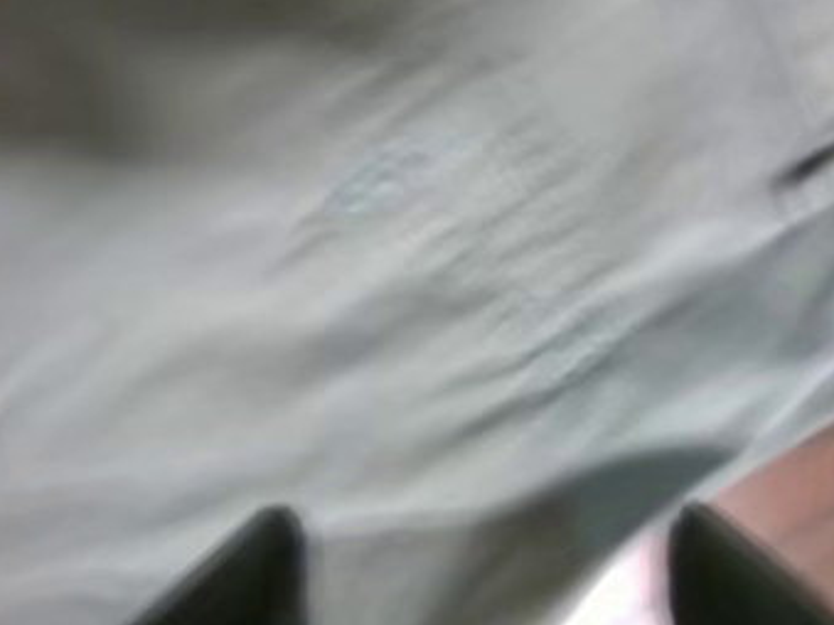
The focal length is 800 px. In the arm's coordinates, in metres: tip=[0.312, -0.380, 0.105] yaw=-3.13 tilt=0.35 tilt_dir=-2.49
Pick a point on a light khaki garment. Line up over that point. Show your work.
Light khaki garment: at (387, 173)
Spot straight below the gripper: (359, 294)
Error right in the picture ≈ 0.006 m
Error up in the picture ≈ 0.030 m
Picture right, in the arm's axes = (cos(yaw), sin(yaw)) = (cos(-3.13), sin(-3.13)) = (-1.000, -0.012)
Picture up, in the arm's axes = (-sin(yaw), cos(yaw)) = (0.012, -1.000)
Move = error right × picture right + error up × picture up = 0.006 × (-1.000, -0.012) + 0.030 × (0.012, -1.000) = (-0.006, -0.030) m
New position = tip + move = (0.312, -0.380) + (-0.006, -0.030) = (0.306, -0.410) m
Length of the move = √((-0.006)² + (-0.030)²) = 0.031 m
Lined up to begin with (within 0.02 m)? 0.031 ≥ 0.02, so no
